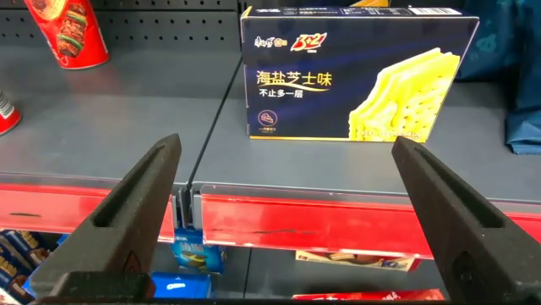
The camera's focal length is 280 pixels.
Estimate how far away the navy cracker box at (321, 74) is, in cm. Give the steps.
Physical size: about 16.2 cm
Edges: (245, 74), (454, 74)
Size in pixels = 454 - 245 = 209 px
Depth = focal length * physical size / size in pixels = 280 * 16.2 / 209 = 21.7 cm
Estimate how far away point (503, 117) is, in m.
0.285
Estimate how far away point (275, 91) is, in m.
0.231
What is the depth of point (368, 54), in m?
0.207
